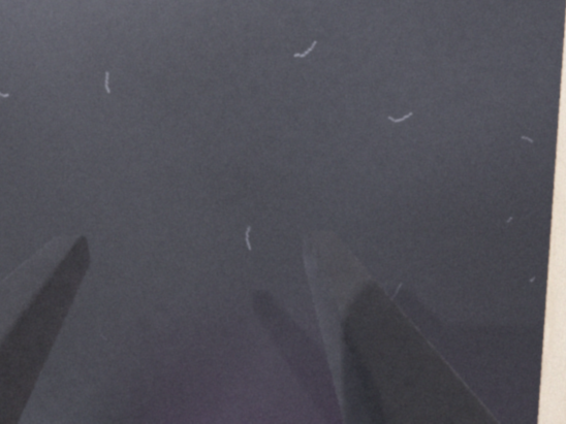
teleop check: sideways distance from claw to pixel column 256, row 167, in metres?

0.022 metres right, more or less.

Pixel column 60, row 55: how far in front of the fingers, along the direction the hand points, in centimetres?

Roughly 7.3 centimetres.

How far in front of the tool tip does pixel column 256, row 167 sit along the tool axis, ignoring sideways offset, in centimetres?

7.2 centimetres from the fingertips.

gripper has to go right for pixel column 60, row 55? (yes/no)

no

